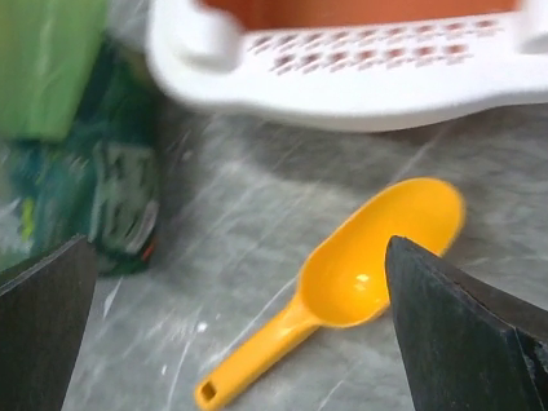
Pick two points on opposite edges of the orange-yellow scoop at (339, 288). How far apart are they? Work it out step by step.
Physical size: about 22.5 cm
Edge pixels: (216, 410), (447, 184)
Apparent size = sqrt((447 - 216)^2 + (410 - 184)^2) = 323 px
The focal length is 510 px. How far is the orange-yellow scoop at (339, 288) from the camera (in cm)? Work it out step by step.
Distance from the camera = focal length * physical size / apparent size = 510 * 22.5 / 323 = 35.5 cm
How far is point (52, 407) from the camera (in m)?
0.118
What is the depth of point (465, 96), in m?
0.266
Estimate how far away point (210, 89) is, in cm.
31.3
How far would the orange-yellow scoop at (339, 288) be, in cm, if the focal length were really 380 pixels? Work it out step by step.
Distance from the camera = focal length * physical size / apparent size = 380 * 22.5 / 323 = 26.5 cm
